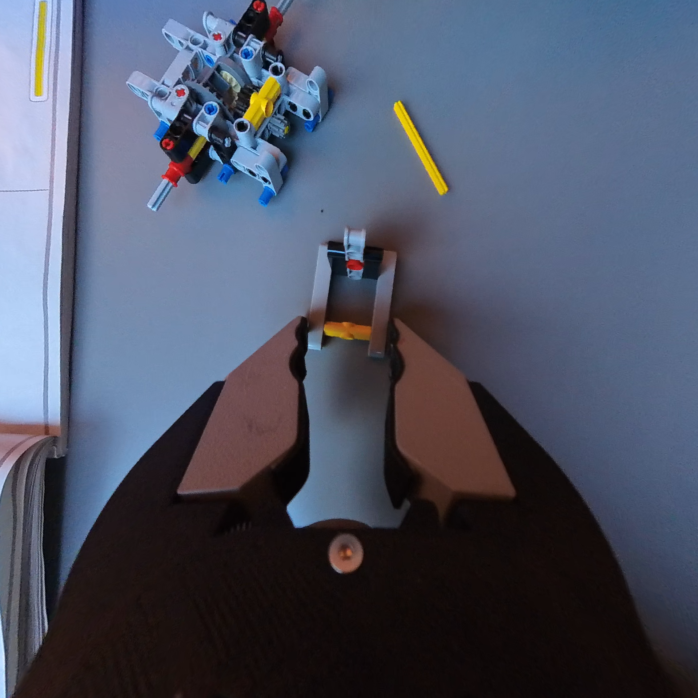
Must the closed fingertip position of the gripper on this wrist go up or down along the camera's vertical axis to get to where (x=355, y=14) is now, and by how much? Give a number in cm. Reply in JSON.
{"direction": "up", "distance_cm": 17.1}

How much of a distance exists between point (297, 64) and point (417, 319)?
0.515ft

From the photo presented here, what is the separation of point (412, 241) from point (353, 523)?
15.1cm

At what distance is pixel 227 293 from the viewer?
0.157m

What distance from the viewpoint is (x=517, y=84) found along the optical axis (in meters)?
0.160

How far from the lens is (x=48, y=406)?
151 millimetres

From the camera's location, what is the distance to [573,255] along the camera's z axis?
0.155 m

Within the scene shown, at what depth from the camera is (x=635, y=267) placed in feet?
0.505

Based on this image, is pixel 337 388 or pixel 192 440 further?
pixel 337 388

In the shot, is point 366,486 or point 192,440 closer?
point 192,440

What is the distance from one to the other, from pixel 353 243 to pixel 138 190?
0.426ft

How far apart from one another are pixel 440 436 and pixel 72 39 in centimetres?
27.3

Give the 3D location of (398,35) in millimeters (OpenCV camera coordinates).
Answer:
(27, -174, 162)

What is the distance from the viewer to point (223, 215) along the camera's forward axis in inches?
6.28

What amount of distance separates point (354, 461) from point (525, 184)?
0.173 m

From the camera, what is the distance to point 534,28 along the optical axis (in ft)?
0.528

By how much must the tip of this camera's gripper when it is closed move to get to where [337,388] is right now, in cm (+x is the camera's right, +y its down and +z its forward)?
(-0.6, 3.6, 0.2)

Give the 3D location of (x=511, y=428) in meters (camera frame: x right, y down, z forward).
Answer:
(0.043, 0.021, 0.077)

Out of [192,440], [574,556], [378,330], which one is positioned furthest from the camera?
[378,330]

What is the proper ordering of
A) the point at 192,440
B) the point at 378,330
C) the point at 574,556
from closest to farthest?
the point at 574,556 → the point at 192,440 → the point at 378,330

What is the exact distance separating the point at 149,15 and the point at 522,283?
10.06 inches

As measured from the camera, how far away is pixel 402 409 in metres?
0.083

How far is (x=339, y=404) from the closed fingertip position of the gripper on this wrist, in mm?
44

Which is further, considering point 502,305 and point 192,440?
point 502,305

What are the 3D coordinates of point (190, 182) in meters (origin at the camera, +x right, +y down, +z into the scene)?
(-0.084, -0.089, 0.156)

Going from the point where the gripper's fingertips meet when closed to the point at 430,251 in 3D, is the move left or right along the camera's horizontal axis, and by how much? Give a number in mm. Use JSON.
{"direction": "right", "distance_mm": 44}

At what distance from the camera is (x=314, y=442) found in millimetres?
153
